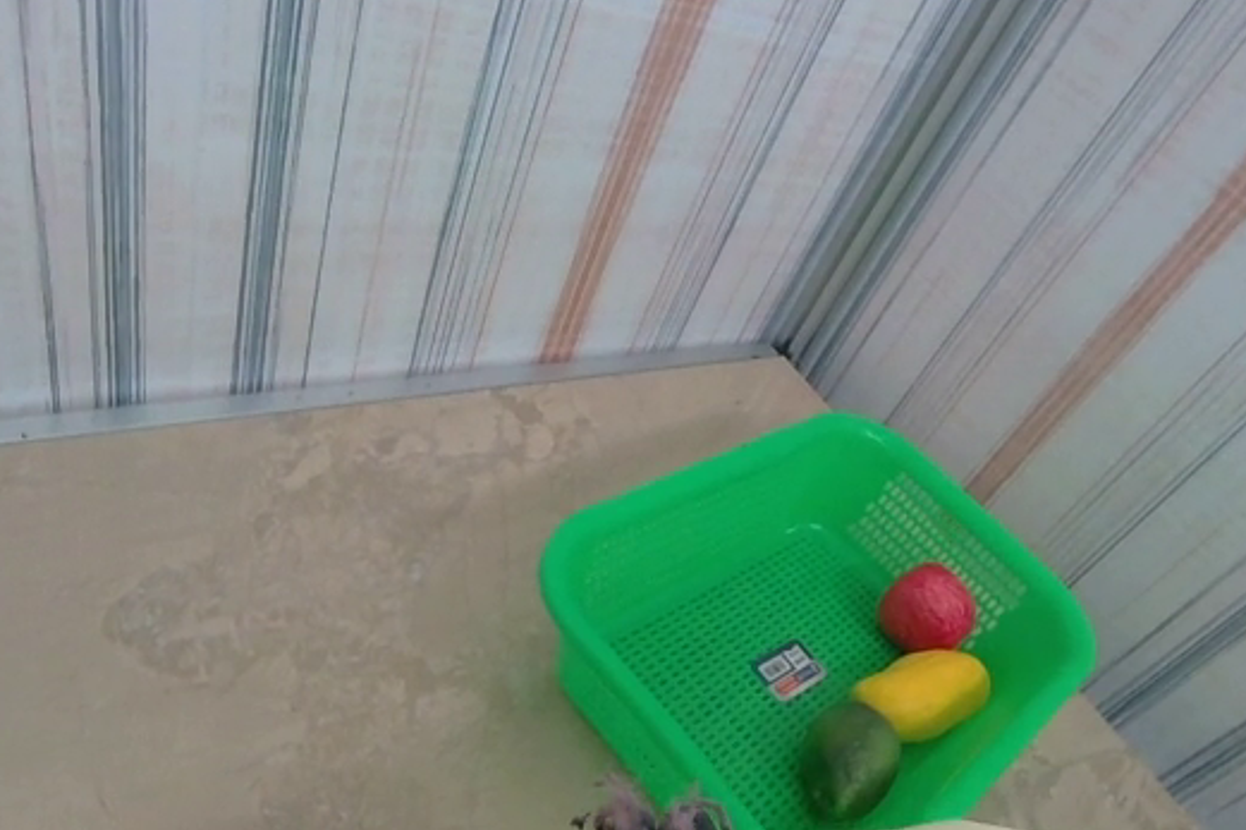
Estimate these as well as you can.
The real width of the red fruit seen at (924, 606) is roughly 6.6cm.
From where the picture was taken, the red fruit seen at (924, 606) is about 68.0cm away.
